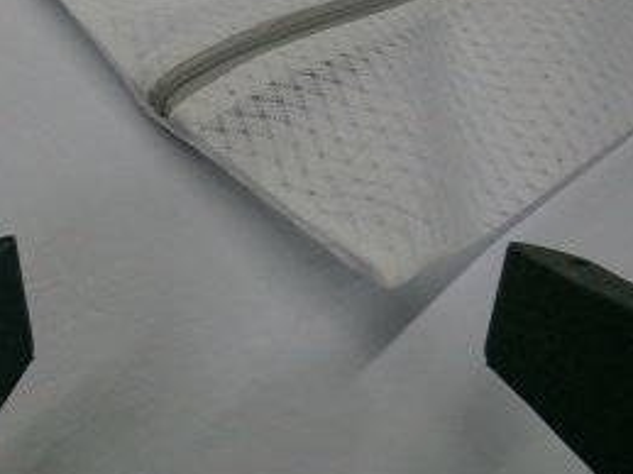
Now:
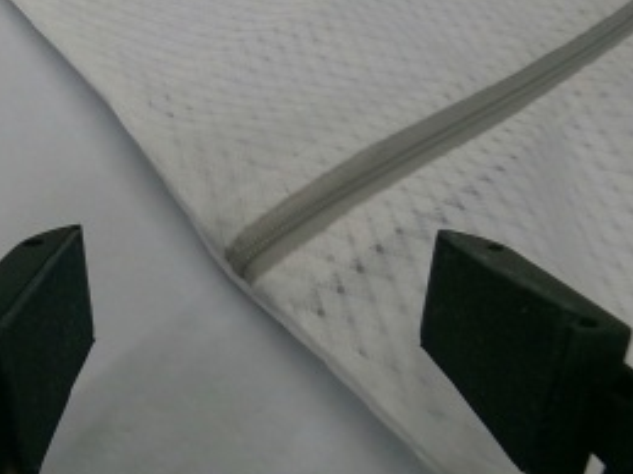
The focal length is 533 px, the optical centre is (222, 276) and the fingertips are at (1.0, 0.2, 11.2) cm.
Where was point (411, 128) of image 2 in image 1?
[311, 8]
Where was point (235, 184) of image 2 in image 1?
[157, 44]
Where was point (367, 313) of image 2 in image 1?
[259, 127]
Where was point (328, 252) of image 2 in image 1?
[231, 87]
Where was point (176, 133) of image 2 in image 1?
[114, 13]
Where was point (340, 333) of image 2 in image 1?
[237, 142]
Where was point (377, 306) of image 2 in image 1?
[267, 121]
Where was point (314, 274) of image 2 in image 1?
[218, 103]
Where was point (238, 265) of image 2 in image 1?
[158, 103]
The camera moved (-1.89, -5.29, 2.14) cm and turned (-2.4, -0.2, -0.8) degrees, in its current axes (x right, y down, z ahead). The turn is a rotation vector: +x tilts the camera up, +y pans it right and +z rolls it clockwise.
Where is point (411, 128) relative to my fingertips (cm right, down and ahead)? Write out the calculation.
Match in image 1: (311, 8)
Lens distortion: small
With the camera's turn undone = (311, 8) rotated by (2.4, 0.2, 0.8) degrees = (319, -19)
Shift in y = -19 - 128 = -147 px
Pixels from centre = -19 - 276 = -295 px
Depth = (focal length * move down - pixels from centre * move ahead) / shift = (533 * (-5.29) - (-295) * 2.14) / (-147) = (-2819.57 - (-631.3)) / (-147) = -2188.27 / (-147) = 14.9 cm
Right of the camera = (x - centre x) * depth / focal length = (411 - 222) * 14.9 / 533 = 5.3 cm
Down from the camera = (y - centre y) * depth / focal length = (128 - 276) * 14.9 / 533 = -4.1 cm
Offset = (right, down, depth) - fingertips = (5.3, -4.1, 14.9) - (1.0, 0.2, 11.2) = (4.3, -4.3, 3.7) cm
If I closed now, would that point be between the fingertips? no
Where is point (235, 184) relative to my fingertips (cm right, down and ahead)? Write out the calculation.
Match in image 1: (157, 44)
Lens distortion: small
With the camera's turn undone = (157, 44) rotated by (2.4, 0.2, 0.8) degrees = (161, 16)
Shift in y = 16 - 184 = -168 px
Pixels from centre = 16 - 276 = -260 px
Depth = (focal length * move down - pixels from centre * move ahead) / shift = (533 * (-5.29) - (-260) * 2.14) / (-168) = (-2819.57 - (-556.4)) / (-168) = -2263.17 / (-168) = 13.5 cm
Right of the camera = (x - centre x) * depth / focal length = (235 - 222) * 13.5 / 533 = 0.3 cm
Down from the camera = (y - centre y) * depth / focal length = (184 - 276) * 13.5 / 533 = -2.3 cm
Offset = (right, down, depth) - fingertips = (0.3, -2.3, 13.5) - (1.0, 0.2, 11.2) = (-0.7, -2.5, 2.3) cm
If I closed now, would that point be between the fingertips? no
